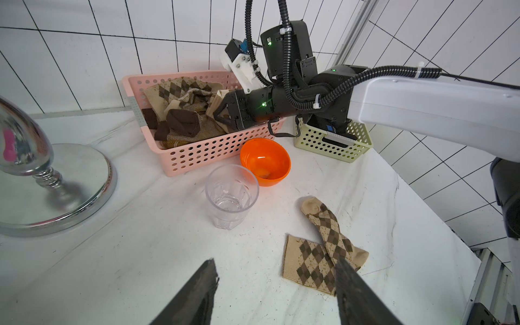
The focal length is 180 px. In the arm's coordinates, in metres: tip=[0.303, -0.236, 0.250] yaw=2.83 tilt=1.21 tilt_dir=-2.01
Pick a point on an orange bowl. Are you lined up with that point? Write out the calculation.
Orange bowl: pixel (264, 157)
Going straight down, the gripper lands at: (219, 309)
Gap right in the picture ~ 0.056 m
Gap up in the picture ~ 0.269 m
Picture right, in the arm's axes = (cos(yaw), sin(yaw)) = (cos(2.83), sin(2.83)) = (-0.952, 0.307)
Picture up, in the arm's axes = (-sin(yaw), cos(yaw)) = (-0.307, -0.952)
Move = gap right * picture right + gap up * picture up = 0.056 * (-0.952, 0.307) + 0.269 * (-0.307, -0.952) = (-0.136, -0.239) m
Target = tip + move = (0.303, -0.236) + (-0.136, -0.239) = (0.167, -0.475) m
Length of the move = sqrt((-0.136)**2 + (-0.239)**2) = 0.275 m
Lined up (within 0.02 m)? 0.275 >= 0.02, so no
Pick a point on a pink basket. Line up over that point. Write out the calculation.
Pink basket: pixel (183, 158)
Going straight down, the gripper lands at: (219, 309)
Gap right in the picture ~ -0.106 m
Gap up in the picture ~ 0.202 m
Picture right, in the arm's axes = (cos(yaw), sin(yaw)) = (cos(2.83), sin(2.83)) = (-0.952, 0.307)
Picture up, in the arm's axes = (-sin(yaw), cos(yaw)) = (-0.307, -0.952)
Move = gap right * picture right + gap up * picture up = -0.106 * (-0.952, 0.307) + 0.202 * (-0.307, -0.952) = (0.039, -0.225) m
Target = tip + move = (0.303, -0.236) + (0.039, -0.225) = (0.342, -0.461) m
Length of the move = sqrt(0.039**2 + (-0.225)**2) = 0.228 m
Lined up already (within 0.02 m)? 0.228 >= 0.02, so no
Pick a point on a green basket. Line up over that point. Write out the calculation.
Green basket: pixel (309, 141)
Going straight down, the gripper lands at: (219, 309)
Gap right in the picture ~ 0.179 m
Gap up in the picture ~ 0.345 m
Picture right, in the arm's axes = (cos(yaw), sin(yaw)) = (cos(2.83), sin(2.83)) = (-0.952, 0.307)
Picture up, in the arm's axes = (-sin(yaw), cos(yaw)) = (-0.307, -0.952)
Move = gap right * picture right + gap up * picture up = 0.179 * (-0.952, 0.307) + 0.345 * (-0.307, -0.952) = (-0.276, -0.273) m
Target = tip + move = (0.303, -0.236) + (-0.276, -0.273) = (0.027, -0.509) m
Length of the move = sqrt((-0.276)**2 + (-0.273)**2) = 0.388 m
Lined up already (within 0.02 m)? 0.388 >= 0.02, so no
